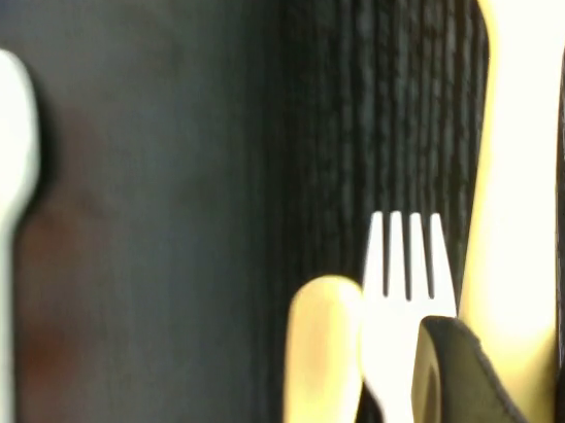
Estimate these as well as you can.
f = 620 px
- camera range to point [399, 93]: 0.215 m
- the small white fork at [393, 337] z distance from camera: 0.196 m
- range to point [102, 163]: 0.249 m
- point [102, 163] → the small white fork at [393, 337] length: 0.133 m
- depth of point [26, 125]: 0.261 m
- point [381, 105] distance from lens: 0.217 m
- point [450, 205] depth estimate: 0.212 m
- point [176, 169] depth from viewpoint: 0.239 m
